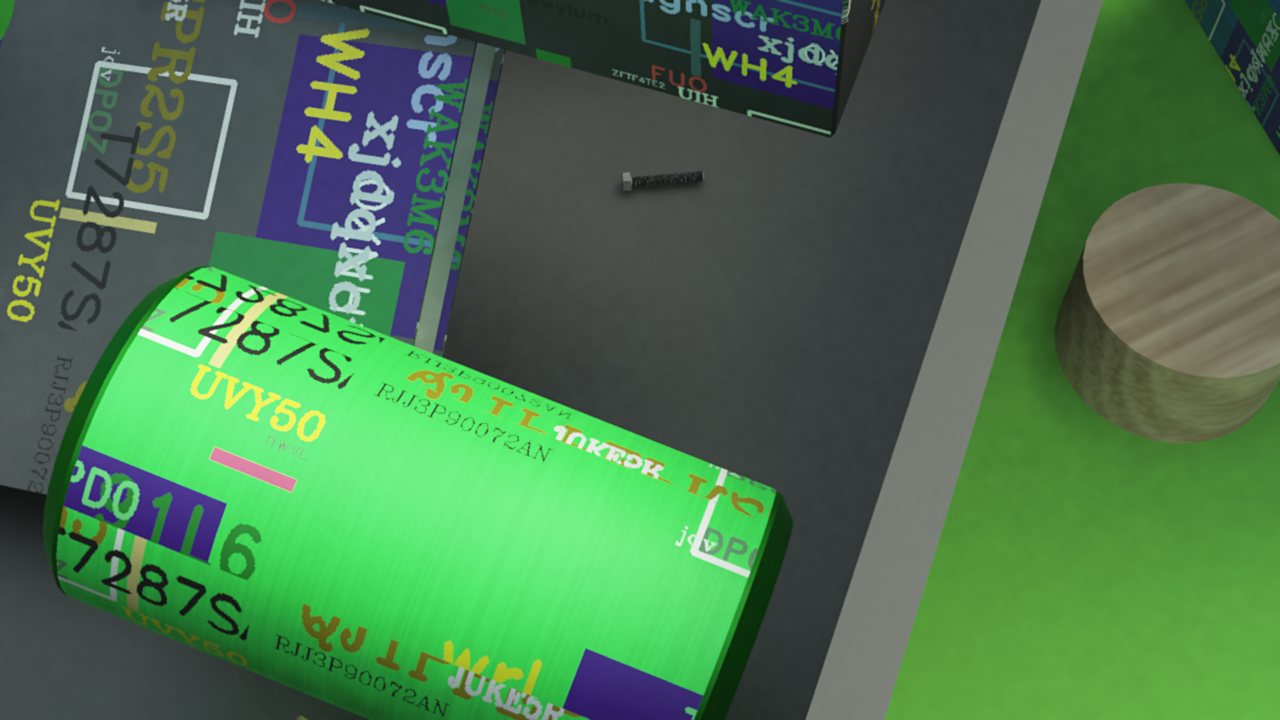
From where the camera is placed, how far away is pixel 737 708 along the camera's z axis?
0.399 meters

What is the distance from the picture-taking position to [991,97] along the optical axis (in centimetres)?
49.0

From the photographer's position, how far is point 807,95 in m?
0.341

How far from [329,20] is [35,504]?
5.37 inches

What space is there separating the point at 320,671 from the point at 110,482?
1.89 inches

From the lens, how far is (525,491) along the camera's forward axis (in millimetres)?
303

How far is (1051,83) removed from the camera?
0.908 ft

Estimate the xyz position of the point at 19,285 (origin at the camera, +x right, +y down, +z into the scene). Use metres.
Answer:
(-0.134, -0.016, 0.389)

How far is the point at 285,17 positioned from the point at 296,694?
148 mm

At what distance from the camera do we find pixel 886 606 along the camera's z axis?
0.231 m

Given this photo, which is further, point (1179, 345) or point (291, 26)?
point (1179, 345)

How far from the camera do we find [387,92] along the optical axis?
37.6 cm

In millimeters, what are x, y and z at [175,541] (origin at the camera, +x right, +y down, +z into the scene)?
(-78, 31, 303)

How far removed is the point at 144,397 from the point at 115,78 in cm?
11.5

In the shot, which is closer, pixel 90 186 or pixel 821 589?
pixel 90 186

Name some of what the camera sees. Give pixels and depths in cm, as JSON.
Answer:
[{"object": "bolt", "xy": [659, 179], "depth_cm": 47.0}, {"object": "cylinder", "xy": [1175, 313], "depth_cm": 42.0}]

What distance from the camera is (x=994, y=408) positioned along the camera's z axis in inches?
17.43

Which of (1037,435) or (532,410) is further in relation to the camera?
(1037,435)
